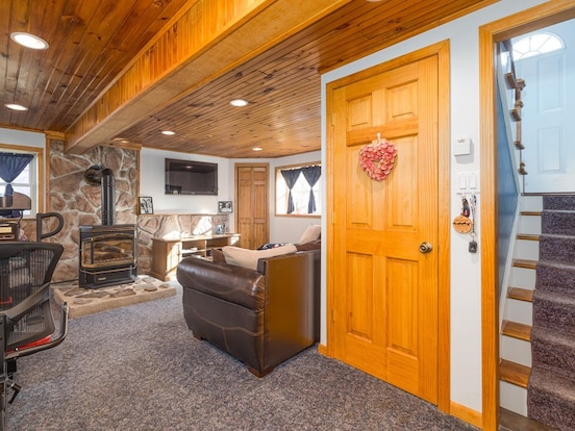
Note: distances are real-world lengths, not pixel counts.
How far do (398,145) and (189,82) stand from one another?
1.47 metres

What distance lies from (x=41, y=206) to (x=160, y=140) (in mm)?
2006

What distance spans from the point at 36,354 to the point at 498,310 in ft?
11.0

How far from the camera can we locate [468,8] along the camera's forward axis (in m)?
1.77

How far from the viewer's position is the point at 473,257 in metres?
1.82

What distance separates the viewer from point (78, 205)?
4742 mm

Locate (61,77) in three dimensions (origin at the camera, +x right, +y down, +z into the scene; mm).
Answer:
(-1970, -1204, 2620)

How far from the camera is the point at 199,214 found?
20.1ft

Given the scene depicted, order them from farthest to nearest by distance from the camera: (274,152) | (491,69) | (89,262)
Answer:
(274,152) > (89,262) > (491,69)

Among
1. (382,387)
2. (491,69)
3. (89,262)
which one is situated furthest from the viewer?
(89,262)

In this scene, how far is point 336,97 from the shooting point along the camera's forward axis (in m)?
2.44

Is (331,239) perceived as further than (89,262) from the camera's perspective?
No

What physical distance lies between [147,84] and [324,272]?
1.96m

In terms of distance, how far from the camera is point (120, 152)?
516 cm

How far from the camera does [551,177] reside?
3585mm

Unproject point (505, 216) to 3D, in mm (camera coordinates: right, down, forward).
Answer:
(1465, 4, 2178)

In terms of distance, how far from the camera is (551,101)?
142 inches

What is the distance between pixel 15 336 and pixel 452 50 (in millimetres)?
2786

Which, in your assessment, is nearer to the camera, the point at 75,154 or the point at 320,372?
the point at 320,372

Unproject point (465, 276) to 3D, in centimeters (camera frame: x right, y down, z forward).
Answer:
(102, 35, 185)

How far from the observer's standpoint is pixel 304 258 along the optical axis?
8.42 ft

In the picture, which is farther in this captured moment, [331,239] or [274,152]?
[274,152]

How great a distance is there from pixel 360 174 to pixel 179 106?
87.4 inches
